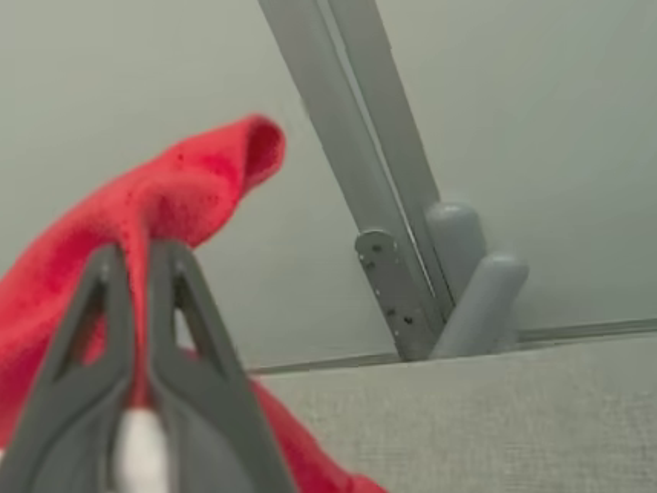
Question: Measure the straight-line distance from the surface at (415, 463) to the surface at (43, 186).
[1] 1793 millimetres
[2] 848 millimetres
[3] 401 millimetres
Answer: [3] 401 millimetres

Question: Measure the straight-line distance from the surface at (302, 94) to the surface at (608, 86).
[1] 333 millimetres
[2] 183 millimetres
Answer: [2] 183 millimetres

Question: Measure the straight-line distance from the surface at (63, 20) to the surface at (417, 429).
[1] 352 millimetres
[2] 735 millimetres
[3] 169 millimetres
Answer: [1] 352 millimetres

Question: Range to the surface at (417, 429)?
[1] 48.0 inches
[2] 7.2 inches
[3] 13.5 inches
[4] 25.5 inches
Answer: [3] 13.5 inches

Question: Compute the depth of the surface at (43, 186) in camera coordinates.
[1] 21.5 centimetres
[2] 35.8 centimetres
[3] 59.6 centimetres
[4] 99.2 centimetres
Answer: [3] 59.6 centimetres

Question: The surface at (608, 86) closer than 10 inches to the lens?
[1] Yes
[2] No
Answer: [2] No

